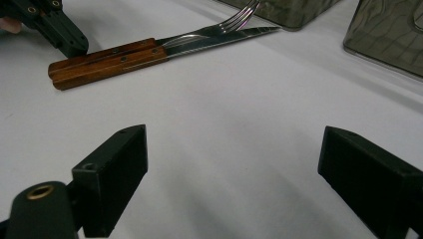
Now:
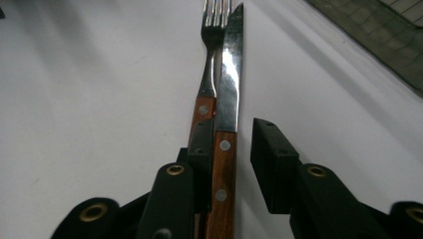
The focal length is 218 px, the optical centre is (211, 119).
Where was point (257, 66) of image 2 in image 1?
[183, 31]
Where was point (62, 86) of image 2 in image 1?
[40, 62]
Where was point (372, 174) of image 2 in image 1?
[260, 67]
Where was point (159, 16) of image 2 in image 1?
[117, 19]
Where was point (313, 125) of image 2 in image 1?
[220, 51]
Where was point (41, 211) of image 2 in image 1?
[12, 132]
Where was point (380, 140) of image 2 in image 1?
[264, 51]
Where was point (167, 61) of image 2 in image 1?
[121, 38]
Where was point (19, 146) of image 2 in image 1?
out of view
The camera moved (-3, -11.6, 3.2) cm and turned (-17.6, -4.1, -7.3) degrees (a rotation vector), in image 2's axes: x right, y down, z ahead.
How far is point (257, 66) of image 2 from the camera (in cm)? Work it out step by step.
In image 1: (183, 31)
Lens distortion: small
With the camera's turn undone = (183, 31) rotated by (17.6, 4.1, 7.3) degrees = (213, -63)
Disparity in y = -63 − 66 = -129 px
Pixels from centre = -63 − 119 = -182 px
Depth = (focal length × move down − pixels from centre × move ahead) / disparity = (218 × (-11.6) − (-182) × 3.2) / (-129) = (-2528.8 − (-582.4)) / (-129) = -1946.4 / (-129) = 15.1 cm
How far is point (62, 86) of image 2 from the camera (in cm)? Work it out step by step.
In image 1: (40, 62)
Lens distortion: small
With the camera's turn undone = (40, 62) rotated by (17.6, 4.1, 7.3) degrees = (54, -37)
Disparity in y = -37 − 86 = -123 px
Pixels from centre = -37 − 119 = -156 px
Depth = (focal length × move down − pixels from centre × move ahead) / disparity = (218 × (-11.6) − (-156) × 3.2) / (-123) = (-2528.8 − (-499.2)) / (-123) = -2029.6 / (-123) = 16.5 cm
